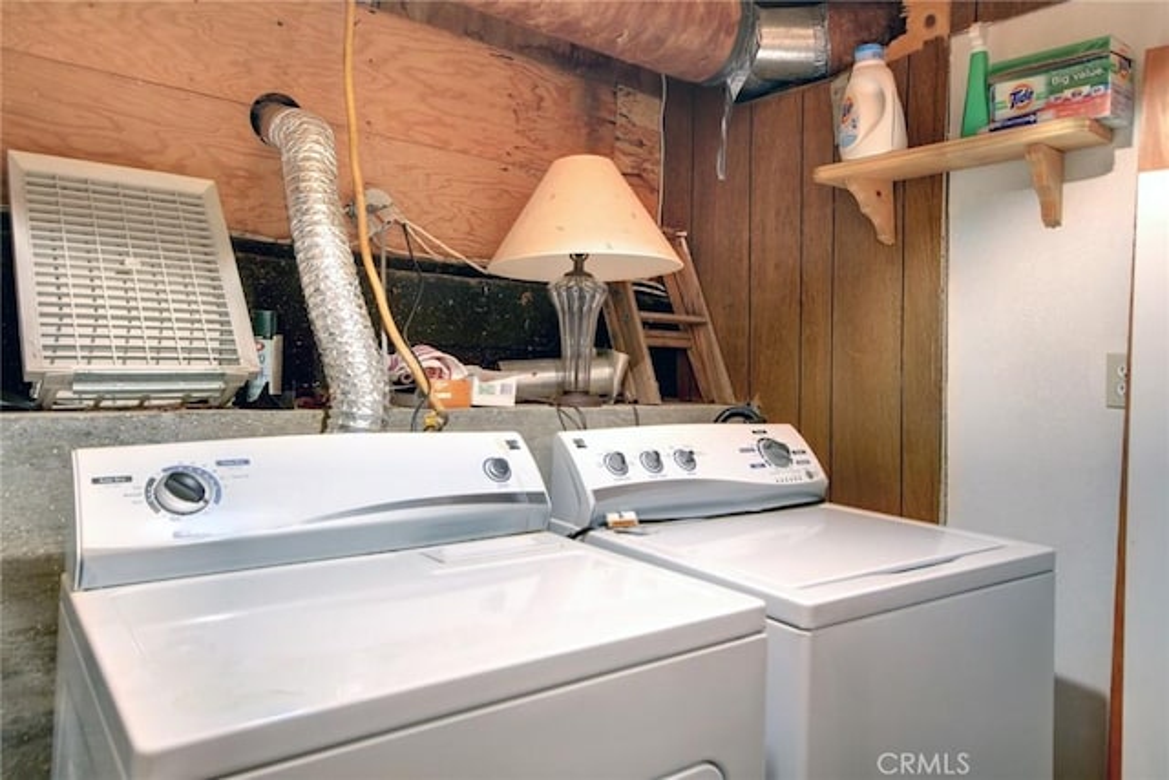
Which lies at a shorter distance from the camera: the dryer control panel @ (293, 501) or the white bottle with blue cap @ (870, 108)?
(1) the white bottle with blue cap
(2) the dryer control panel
(2) the dryer control panel
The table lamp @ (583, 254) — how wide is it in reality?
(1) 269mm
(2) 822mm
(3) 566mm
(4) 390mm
(4) 390mm
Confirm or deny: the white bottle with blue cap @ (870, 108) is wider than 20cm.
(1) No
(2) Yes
(1) No
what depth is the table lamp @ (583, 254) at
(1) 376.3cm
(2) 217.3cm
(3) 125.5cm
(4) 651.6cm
(2) 217.3cm
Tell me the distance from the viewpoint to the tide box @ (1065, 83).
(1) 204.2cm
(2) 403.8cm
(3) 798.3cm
(1) 204.2cm
